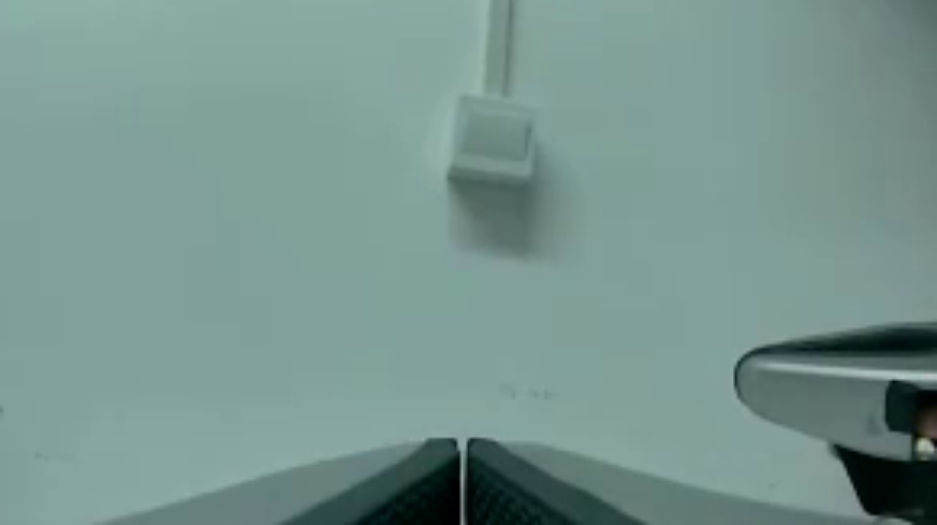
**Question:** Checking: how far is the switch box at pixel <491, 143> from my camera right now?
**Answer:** That's 493mm.

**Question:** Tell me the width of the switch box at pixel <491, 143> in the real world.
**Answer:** Around 91mm across.

